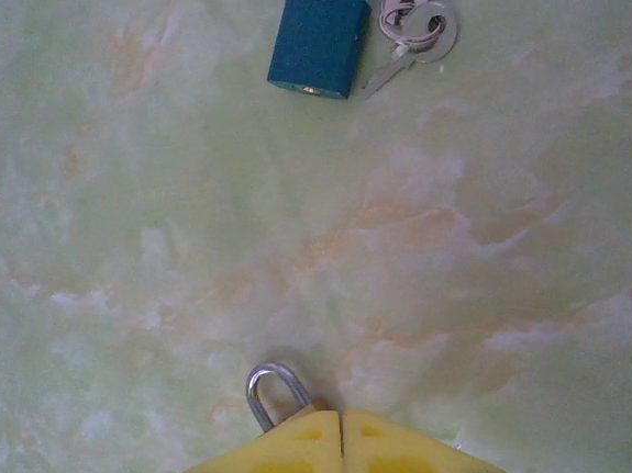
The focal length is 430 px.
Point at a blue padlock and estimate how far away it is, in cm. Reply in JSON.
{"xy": [321, 37], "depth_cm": 11.4}
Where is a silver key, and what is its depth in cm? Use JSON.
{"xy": [419, 21], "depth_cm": 11.1}
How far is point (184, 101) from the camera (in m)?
0.15
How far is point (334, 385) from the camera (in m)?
0.13
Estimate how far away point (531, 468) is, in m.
0.11
